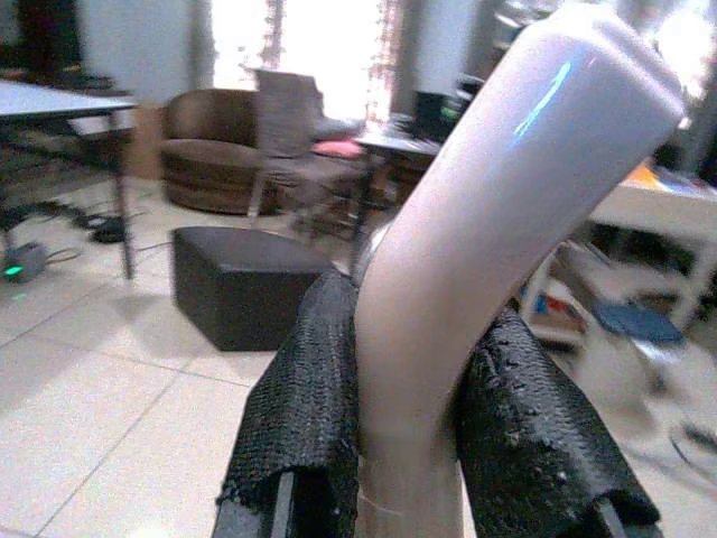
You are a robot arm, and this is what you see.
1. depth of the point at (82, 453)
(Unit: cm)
96.8 cm
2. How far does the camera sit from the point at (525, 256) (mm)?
65 mm
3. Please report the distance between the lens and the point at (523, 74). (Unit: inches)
2.5 in
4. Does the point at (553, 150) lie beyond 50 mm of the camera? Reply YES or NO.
YES
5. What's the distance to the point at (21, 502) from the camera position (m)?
0.869 m
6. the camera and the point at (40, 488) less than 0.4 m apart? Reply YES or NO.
NO
